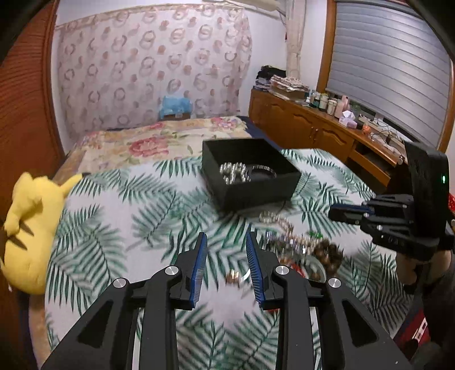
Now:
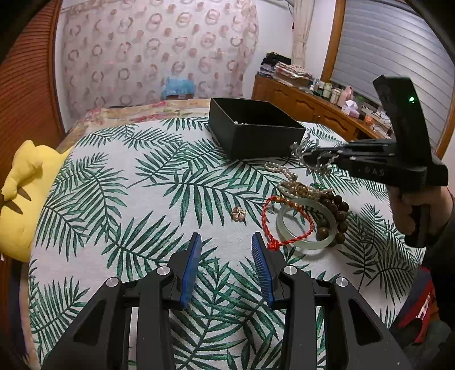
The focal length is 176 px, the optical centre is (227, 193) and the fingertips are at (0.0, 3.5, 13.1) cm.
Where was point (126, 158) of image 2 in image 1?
[122, 214]
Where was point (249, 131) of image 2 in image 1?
[242, 187]
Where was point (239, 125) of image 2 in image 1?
[231, 184]
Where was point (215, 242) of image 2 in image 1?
[211, 307]
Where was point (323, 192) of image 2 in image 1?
[318, 242]
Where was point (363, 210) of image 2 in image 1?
[359, 250]
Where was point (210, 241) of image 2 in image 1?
[206, 306]
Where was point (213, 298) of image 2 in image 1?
[210, 353]
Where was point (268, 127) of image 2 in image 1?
[261, 181]
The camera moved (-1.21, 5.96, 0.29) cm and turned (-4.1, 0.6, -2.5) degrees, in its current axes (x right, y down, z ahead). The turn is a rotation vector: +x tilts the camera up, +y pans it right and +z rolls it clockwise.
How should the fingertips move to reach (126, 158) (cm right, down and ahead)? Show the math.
Match in image 1: (122, 214)
Lens distortion: too large to triangulate
Estimated depth ≈ 22.6 cm
Right of the camera ≈ -14.9 cm
Down from the camera ≈ -5.3 cm
Offset = (right, down, depth) − fingertips = (-14.9, -5.3, 22.6) − (0.0, 3.5, 13.1) = (-14.9, -8.8, 9.5) cm
Would the fingertips close on that exact spot? no
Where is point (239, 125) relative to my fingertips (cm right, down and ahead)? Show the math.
Match in image 1: (231, 184)
Lens distortion: too large to triangulate
Estimated depth ≈ 21.3 cm
Right of the camera ≈ 1.6 cm
Down from the camera ≈ -8.8 cm
Offset = (right, down, depth) − fingertips = (1.6, -8.8, 21.3) − (0.0, 3.5, 13.1) = (1.6, -12.3, 8.2) cm
Would the fingertips close on that exact spot? no
